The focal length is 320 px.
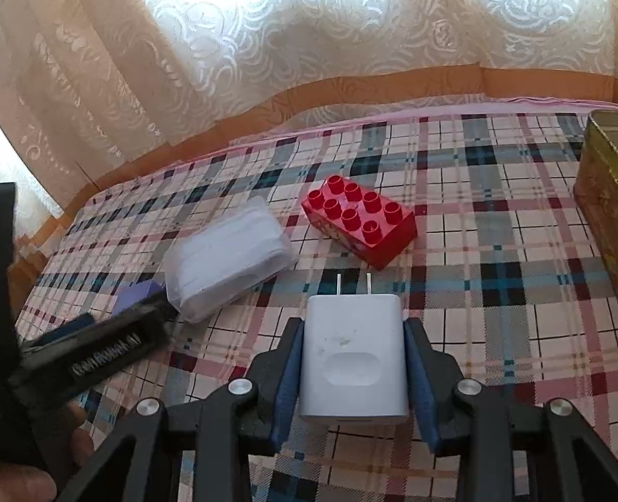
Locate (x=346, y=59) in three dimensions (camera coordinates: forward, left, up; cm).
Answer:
(25.3, -3.0, 17.8)

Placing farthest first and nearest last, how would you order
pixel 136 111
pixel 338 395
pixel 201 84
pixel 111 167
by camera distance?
pixel 111 167, pixel 136 111, pixel 201 84, pixel 338 395

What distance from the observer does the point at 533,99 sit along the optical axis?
0.204 m

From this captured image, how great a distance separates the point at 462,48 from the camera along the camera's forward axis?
203 mm

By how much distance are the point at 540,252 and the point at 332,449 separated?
135 mm

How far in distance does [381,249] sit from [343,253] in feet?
0.093

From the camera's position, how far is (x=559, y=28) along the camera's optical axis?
0.146 metres

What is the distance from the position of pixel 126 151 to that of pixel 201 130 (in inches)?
5.93

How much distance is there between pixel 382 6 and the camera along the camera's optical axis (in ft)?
0.626

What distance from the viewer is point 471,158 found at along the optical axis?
189 mm

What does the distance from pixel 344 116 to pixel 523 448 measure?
0.309 metres

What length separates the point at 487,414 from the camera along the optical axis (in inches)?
2.34

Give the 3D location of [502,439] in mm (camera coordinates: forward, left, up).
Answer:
(51, -41, -43)

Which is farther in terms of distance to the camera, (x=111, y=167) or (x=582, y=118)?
(x=111, y=167)

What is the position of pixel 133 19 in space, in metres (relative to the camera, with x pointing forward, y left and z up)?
(0.213, 0.184, 0.223)

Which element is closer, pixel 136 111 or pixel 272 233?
pixel 272 233

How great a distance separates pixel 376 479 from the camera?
95mm

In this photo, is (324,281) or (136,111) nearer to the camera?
(324,281)

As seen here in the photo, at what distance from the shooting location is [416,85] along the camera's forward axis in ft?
0.804

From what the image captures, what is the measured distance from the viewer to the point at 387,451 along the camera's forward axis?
0.331ft

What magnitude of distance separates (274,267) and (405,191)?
9.3cm

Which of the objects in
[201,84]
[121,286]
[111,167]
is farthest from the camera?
[111,167]

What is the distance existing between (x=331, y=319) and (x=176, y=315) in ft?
0.400
